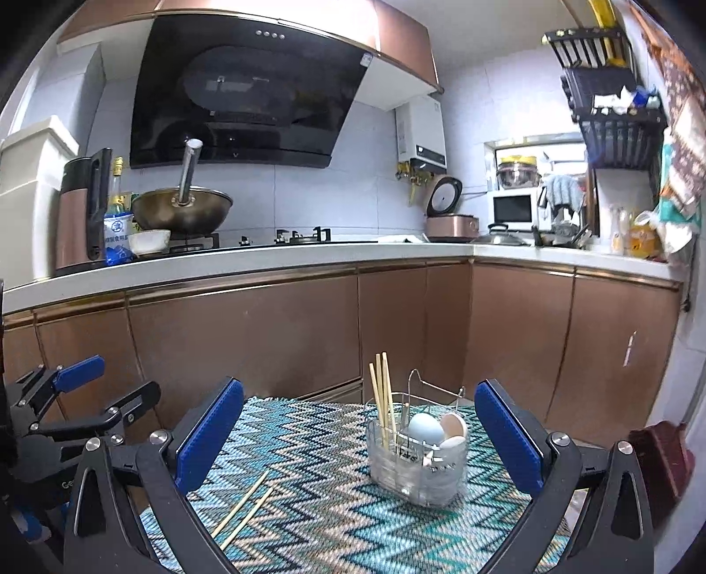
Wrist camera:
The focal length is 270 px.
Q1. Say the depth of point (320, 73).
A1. approximately 765 mm

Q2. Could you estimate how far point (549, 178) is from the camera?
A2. approximately 946 mm

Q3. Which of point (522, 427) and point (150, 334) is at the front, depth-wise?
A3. point (522, 427)

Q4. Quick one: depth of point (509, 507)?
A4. approximately 252 mm

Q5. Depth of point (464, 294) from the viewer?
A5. approximately 1078 mm

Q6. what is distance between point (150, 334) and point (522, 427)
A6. approximately 593 mm

